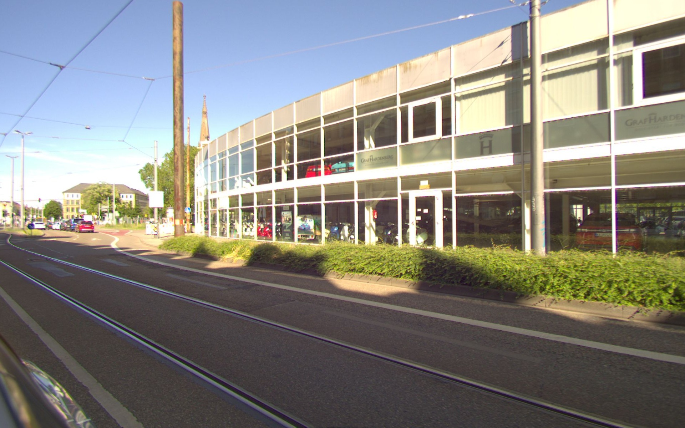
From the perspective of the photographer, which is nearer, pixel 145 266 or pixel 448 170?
pixel 145 266

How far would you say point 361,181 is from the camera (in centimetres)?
1590

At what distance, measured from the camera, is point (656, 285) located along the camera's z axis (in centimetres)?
515

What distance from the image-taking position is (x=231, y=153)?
23.5 m

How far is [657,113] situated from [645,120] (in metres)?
0.24

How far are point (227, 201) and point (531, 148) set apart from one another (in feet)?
72.7

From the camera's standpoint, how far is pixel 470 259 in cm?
703

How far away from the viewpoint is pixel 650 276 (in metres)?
5.27

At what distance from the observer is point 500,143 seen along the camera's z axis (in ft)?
36.6

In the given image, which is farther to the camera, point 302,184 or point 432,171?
point 302,184

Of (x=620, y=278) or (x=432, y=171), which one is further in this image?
(x=432, y=171)

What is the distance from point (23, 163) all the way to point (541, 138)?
6717cm

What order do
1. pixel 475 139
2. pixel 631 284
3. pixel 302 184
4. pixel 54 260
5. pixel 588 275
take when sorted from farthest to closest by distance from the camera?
pixel 302 184 → pixel 54 260 → pixel 475 139 → pixel 588 275 → pixel 631 284

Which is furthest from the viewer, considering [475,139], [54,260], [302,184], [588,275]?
[302,184]

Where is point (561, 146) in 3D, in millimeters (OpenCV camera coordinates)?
(6322, -1826, 10039)

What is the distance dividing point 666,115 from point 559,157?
2.54m

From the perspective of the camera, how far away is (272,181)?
63.4 ft

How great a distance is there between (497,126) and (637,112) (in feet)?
11.2

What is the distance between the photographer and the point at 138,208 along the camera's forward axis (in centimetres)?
7277

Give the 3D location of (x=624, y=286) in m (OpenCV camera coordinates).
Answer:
(4.40, 1.10, 5.44)

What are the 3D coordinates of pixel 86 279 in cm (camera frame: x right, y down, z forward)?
(-612, 157, 870)

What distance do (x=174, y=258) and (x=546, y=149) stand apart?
42.4 feet

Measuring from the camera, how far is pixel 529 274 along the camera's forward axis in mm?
6362
